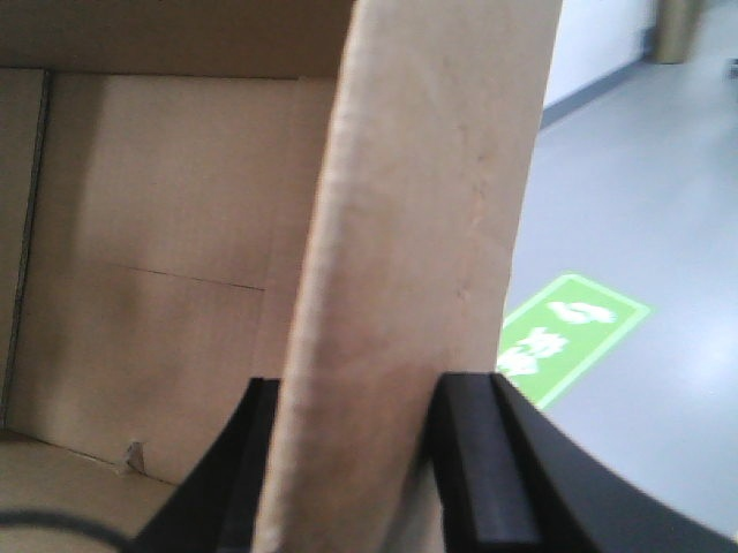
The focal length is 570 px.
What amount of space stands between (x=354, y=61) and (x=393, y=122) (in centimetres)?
1.1

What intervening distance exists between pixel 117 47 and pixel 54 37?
37 millimetres

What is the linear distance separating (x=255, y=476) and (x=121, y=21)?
1.004 ft

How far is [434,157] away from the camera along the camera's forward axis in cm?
10.3

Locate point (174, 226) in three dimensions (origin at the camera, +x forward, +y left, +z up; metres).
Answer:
(0.382, 0.129, 0.021)

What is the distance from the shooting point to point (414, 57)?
9.1cm

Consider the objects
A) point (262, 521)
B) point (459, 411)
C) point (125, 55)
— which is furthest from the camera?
point (125, 55)

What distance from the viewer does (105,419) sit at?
38.1 cm

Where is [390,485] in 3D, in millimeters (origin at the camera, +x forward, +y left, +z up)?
(92, -4, -37)

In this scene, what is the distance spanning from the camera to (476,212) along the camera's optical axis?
13.9 centimetres

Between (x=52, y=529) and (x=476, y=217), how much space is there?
0.824ft

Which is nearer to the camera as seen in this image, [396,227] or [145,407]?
[396,227]

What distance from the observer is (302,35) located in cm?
28.9

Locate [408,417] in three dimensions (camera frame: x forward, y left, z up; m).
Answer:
(0.096, -0.007, -0.027)

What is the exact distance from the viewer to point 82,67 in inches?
15.35

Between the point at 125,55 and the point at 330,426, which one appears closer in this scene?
the point at 330,426

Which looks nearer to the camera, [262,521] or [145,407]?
[262,521]

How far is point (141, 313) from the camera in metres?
0.382

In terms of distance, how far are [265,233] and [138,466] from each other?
0.170 metres

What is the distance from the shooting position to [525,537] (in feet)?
0.237

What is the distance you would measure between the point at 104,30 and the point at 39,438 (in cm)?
27.7

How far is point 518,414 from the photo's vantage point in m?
0.092

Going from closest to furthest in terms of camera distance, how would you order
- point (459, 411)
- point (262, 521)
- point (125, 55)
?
point (262, 521) < point (459, 411) < point (125, 55)
